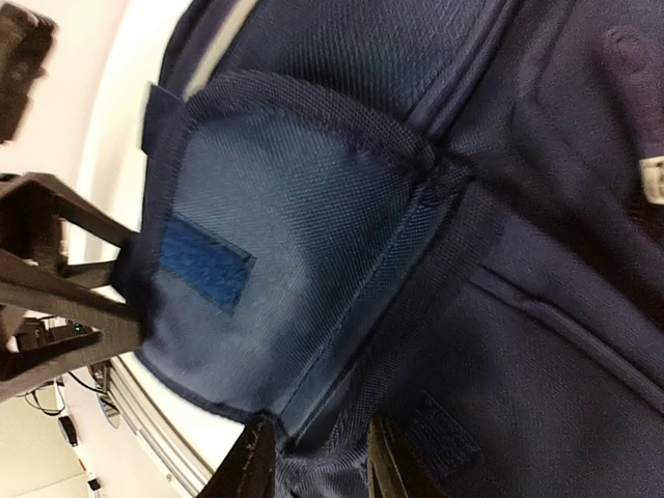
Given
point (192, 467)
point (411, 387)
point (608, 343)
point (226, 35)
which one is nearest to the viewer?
point (608, 343)

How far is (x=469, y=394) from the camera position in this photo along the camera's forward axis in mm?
84

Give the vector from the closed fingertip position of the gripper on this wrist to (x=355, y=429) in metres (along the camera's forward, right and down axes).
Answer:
(0.006, 0.007, 0.004)

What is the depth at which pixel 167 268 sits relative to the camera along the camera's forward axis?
0.389 ft

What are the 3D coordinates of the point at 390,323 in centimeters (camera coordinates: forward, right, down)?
(9.7, 1.8, 2.0)

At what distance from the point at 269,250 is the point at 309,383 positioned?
4.6cm

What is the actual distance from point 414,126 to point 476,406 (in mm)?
77

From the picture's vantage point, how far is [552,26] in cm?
7.0

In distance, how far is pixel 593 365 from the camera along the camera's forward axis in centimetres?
6.9

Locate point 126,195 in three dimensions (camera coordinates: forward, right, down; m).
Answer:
(0.413, -0.258, -0.071)

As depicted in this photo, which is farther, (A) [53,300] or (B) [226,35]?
(B) [226,35]

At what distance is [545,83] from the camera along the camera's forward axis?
7.2cm

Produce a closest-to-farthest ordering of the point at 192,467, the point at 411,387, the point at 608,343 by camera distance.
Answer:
the point at 608,343
the point at 411,387
the point at 192,467

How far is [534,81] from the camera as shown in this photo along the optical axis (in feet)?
0.240

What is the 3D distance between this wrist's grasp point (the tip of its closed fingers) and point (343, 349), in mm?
24

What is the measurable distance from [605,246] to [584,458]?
5.7 centimetres

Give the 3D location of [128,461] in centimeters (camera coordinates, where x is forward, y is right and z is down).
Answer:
(47.5, -33.7, 36.2)

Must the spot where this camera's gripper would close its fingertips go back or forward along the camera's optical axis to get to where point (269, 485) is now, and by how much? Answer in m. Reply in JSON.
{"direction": "back", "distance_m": 0.030}

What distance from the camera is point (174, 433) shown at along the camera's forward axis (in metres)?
0.382

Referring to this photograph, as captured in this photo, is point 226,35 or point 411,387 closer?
point 411,387

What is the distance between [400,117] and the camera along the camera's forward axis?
0.092 metres

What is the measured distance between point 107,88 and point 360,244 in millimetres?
574

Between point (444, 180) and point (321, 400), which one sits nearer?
point (444, 180)

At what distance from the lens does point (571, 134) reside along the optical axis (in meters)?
0.069

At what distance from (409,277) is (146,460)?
1.766 feet

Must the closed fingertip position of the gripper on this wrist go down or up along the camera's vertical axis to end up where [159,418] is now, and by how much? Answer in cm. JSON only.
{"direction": "down", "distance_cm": 16.7}

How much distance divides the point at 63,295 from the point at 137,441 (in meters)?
0.473
